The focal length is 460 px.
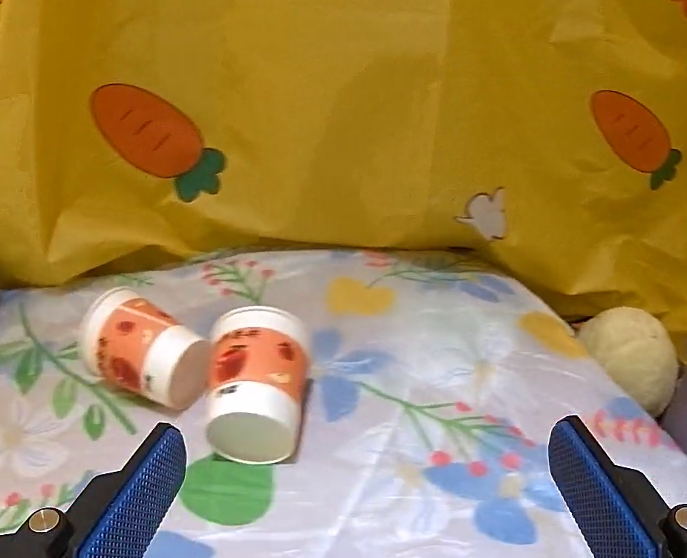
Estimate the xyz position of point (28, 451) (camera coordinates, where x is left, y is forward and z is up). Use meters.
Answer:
(0.217, 0.237, -0.113)

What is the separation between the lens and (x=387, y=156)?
39.6 cm

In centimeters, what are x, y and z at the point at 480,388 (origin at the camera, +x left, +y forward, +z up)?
(-10.2, 32.0, -8.2)

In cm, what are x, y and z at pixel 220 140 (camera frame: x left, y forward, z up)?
(12.8, 44.2, 14.3)

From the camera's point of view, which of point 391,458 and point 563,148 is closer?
point 391,458

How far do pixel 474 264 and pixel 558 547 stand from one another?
0.331 metres

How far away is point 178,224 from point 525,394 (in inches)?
15.19

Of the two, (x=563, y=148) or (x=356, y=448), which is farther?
(x=563, y=148)

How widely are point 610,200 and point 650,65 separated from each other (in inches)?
7.41

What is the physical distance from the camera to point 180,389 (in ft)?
0.919

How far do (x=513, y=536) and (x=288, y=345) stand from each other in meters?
0.178

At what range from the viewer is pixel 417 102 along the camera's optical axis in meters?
0.356

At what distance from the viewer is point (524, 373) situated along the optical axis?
0.333 m

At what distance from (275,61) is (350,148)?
0.353 ft

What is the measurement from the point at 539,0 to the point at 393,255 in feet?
1.112

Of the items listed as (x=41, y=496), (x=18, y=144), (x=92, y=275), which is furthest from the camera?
(x=92, y=275)

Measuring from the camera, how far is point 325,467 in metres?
0.257

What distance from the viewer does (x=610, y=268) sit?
52.6 cm

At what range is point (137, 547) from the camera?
0.256 ft

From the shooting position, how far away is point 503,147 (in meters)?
0.411

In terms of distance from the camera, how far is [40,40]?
270 mm

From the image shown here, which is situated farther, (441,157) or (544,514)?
(441,157)

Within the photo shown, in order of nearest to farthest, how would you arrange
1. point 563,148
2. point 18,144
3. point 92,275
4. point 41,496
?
point 41,496, point 18,144, point 92,275, point 563,148
